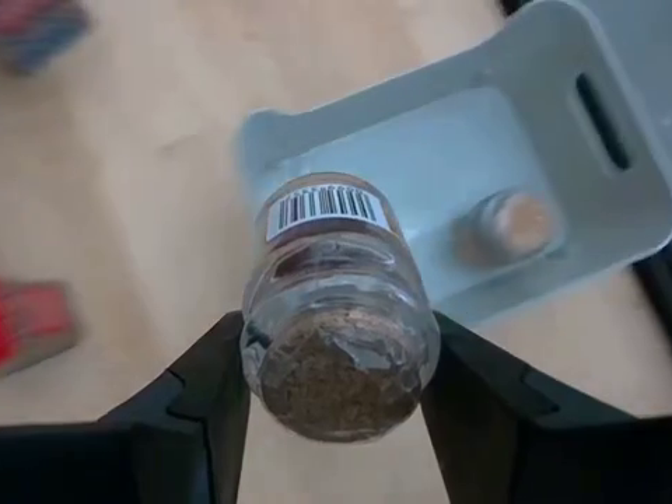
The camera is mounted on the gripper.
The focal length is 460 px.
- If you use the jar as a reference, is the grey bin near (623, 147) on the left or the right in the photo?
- Right
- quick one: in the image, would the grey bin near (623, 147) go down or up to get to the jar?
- Down
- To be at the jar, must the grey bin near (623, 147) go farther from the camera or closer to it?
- Closer
